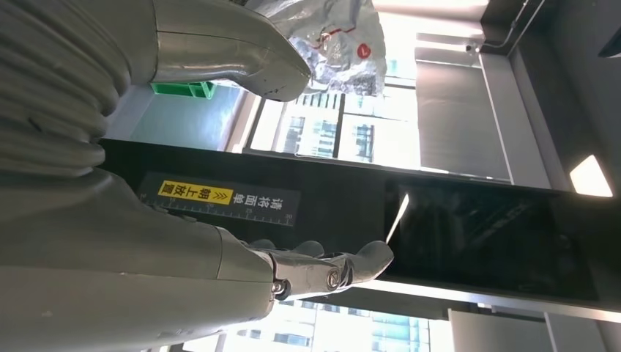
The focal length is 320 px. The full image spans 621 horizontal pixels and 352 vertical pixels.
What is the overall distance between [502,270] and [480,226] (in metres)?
0.05

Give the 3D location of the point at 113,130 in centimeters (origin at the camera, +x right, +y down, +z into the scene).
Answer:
(-25.3, -6.3, 40.4)

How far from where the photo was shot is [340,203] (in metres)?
0.34

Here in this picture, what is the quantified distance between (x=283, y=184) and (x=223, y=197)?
0.220ft

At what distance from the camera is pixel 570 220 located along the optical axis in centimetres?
33.7

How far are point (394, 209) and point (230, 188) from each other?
0.596 ft

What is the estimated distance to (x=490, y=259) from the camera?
0.32 metres

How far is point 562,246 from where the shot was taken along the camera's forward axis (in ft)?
1.06

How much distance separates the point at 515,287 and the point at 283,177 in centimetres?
25.9

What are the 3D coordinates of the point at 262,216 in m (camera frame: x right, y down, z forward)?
(-0.050, 0.039, 0.335)

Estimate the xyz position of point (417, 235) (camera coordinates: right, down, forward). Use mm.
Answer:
(112, 57, 328)

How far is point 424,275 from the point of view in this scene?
307mm

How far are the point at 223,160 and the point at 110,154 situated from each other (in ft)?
0.46

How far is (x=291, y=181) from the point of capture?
35.7cm

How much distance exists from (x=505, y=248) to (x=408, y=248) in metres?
0.10

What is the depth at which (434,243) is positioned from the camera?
0.32 meters

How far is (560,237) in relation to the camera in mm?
328

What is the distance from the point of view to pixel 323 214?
0.34 metres
